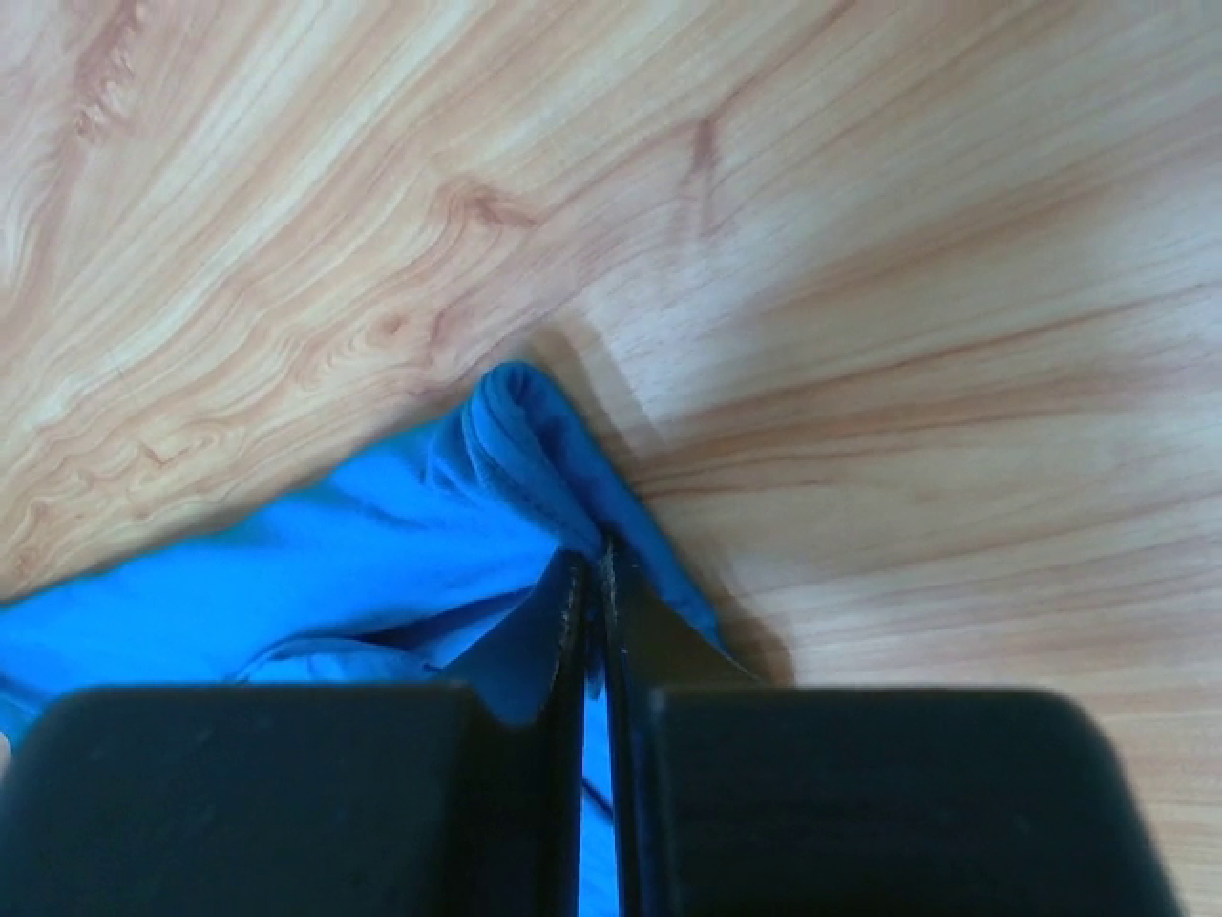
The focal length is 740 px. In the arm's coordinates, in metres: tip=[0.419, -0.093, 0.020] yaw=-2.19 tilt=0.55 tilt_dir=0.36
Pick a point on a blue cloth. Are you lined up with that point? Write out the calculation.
Blue cloth: at (426, 535)
Spot straight below the gripper: (603, 548)
Error right in the picture ≈ -0.041 m
Error up in the picture ≈ -0.007 m
Picture right, in the arm's axes = (cos(yaw), sin(yaw)) = (cos(-2.19), sin(-2.19)) = (-0.580, -0.814)
Picture up, in the arm's axes = (-sin(yaw), cos(yaw)) = (0.814, -0.580)
Move = error right × picture right + error up × picture up = -0.041 × (-0.580, -0.814) + (-0.007) × (0.814, -0.580) = (0.018, 0.037) m
Goal = tip + move = (0.419, -0.093) + (0.018, 0.037) = (0.437, -0.056) m
Distance to move = √(0.018² + 0.037²) = 0.041 m
Lined up (within 0.02 m)? 0.041 ≥ 0.02, so no
